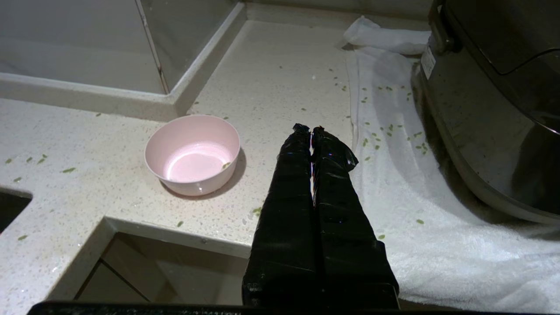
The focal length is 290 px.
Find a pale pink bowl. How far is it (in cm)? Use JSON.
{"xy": [193, 147], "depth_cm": 41.8}
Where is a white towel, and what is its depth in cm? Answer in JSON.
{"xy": [475, 257], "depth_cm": 33.0}
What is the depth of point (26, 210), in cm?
36.3
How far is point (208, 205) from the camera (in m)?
0.372
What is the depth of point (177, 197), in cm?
37.9
